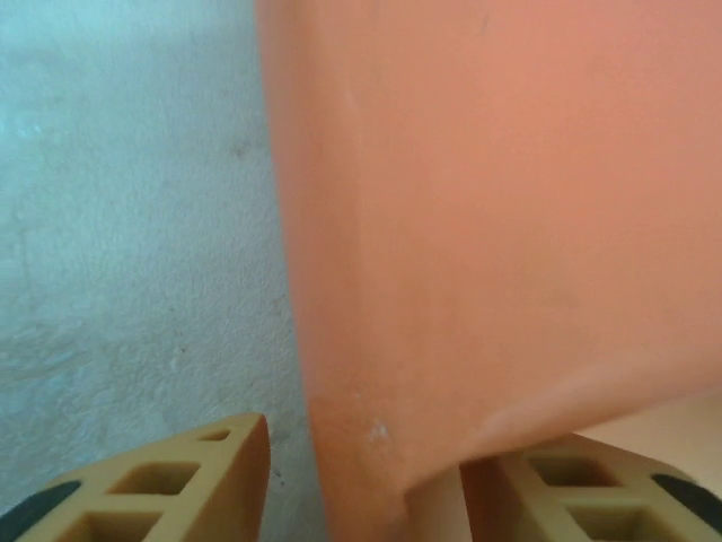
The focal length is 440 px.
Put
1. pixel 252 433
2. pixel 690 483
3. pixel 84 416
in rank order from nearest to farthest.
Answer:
pixel 690 483 → pixel 252 433 → pixel 84 416

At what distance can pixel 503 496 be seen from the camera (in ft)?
0.221

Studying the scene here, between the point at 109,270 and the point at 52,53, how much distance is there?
0.230 feet

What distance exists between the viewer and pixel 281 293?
119mm

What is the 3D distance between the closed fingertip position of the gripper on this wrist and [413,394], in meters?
0.020

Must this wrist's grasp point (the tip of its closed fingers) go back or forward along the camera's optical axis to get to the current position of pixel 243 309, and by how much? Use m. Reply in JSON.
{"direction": "forward", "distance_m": 0.023}

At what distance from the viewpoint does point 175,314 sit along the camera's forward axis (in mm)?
114

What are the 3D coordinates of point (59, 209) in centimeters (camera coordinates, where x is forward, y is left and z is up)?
(11.7, 8.0, 1.6)

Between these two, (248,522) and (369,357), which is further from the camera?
(369,357)

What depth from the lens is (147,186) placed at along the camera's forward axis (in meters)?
0.122

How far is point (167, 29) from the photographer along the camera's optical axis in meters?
0.136

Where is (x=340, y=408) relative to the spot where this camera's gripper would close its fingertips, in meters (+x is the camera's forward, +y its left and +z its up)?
(0.016, 0.005, -0.001)

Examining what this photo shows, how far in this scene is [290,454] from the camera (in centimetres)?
10.9

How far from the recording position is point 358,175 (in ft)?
0.401

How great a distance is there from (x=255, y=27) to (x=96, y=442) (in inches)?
5.04

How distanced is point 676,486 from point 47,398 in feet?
0.415

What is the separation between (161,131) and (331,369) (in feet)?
0.275

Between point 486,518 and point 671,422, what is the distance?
0.266 ft

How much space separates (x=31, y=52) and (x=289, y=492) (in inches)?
5.64

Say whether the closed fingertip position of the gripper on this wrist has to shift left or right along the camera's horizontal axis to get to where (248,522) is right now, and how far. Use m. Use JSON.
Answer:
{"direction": "left", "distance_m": 0.021}

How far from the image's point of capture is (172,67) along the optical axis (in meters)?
0.133

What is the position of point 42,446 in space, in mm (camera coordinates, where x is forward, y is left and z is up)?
(102, 73, -42)

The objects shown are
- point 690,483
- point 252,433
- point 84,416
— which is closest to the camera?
point 690,483

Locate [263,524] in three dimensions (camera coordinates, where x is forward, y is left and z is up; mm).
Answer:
(104, 22, -61)

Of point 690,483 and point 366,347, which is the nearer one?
point 690,483

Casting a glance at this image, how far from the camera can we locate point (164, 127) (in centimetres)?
12.7

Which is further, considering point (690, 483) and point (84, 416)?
point (84, 416)
